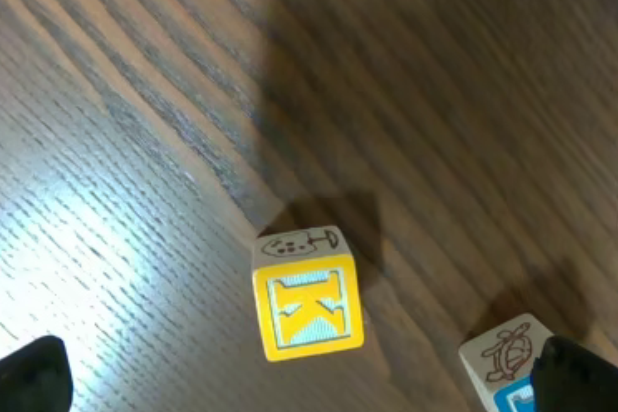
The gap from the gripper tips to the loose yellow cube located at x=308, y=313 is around 63 millimetres.
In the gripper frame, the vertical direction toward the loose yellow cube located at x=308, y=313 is down.
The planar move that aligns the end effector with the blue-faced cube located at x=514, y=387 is 69 millimetres to the right and 61 millimetres down.
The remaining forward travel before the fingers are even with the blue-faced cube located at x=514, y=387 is 52 millimetres.
